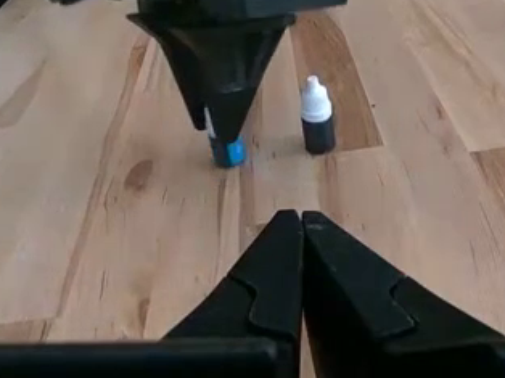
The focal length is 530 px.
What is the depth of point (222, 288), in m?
0.071
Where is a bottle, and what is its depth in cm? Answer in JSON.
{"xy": [316, 105], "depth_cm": 30.3}
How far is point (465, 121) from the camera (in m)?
0.318
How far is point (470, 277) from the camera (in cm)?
23.2
